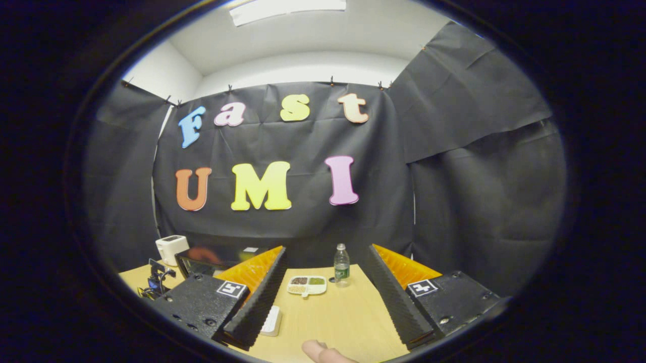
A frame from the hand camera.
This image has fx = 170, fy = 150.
(1) is point (339, 301) more distant from the lens than point (350, 268)
Solution: no
(2) I need to know: is point (222, 158) over 700 millimeters from the camera?
Solution: yes
(3) Checking: how far is point (239, 141) from my camera right now (millimetres)? Just the number.
Solution: 884
(4) What is the true 3D distance from point (239, 141) to point (222, 158) (millimetres)? Just the number.
Solution: 158
(5) How far is point (369, 232) from where the picture was taken (millimetres)? Just the number.
Solution: 897
(6) Depth of point (327, 184) from the viewer (millimetres)? Just the number.
Solution: 912
